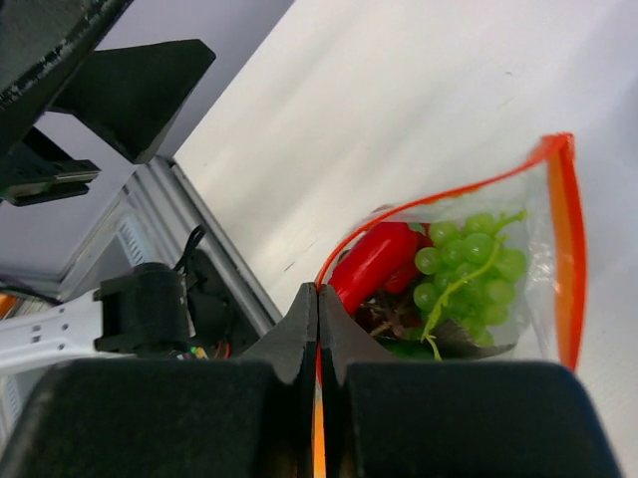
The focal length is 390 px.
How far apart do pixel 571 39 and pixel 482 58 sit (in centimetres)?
7.6

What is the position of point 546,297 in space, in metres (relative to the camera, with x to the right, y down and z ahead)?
(0.179, 0.043, 0.311)

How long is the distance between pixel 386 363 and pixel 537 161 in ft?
1.18

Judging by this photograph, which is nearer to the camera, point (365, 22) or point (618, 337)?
point (618, 337)

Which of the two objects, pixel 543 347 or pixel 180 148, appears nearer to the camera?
pixel 543 347

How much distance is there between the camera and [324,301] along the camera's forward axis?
123mm

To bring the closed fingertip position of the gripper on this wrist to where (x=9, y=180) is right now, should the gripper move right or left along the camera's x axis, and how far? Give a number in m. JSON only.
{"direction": "left", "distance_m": 0.114}

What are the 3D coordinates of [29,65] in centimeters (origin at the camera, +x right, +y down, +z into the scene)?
(-8.8, -5.4, 11.6)

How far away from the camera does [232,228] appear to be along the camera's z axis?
1.645 feet

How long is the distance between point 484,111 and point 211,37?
15.24 inches

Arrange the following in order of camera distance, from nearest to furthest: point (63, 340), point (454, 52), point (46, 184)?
point (46, 184) → point (63, 340) → point (454, 52)

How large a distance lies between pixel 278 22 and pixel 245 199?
279mm

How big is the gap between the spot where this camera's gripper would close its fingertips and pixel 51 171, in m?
0.13

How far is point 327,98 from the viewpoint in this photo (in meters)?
0.47

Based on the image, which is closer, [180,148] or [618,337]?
[618,337]

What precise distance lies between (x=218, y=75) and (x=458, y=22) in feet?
1.14

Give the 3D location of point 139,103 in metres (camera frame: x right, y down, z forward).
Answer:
(-0.100, -0.076, 0.210)

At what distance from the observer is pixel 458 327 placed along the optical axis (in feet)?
0.94

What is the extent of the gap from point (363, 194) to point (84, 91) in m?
0.28

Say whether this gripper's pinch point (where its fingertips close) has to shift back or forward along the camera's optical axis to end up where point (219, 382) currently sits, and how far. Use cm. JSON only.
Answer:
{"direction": "back", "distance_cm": 11.6}

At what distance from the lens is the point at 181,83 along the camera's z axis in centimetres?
20.8

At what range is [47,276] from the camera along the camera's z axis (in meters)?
0.66

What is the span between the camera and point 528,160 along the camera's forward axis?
1.135 ft

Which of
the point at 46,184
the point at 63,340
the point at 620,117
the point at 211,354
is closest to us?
the point at 46,184

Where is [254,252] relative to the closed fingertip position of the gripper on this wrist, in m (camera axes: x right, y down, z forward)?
(-0.081, -0.008, 0.327)

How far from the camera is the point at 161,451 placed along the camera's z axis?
30mm

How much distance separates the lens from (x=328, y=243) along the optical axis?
1.410 ft
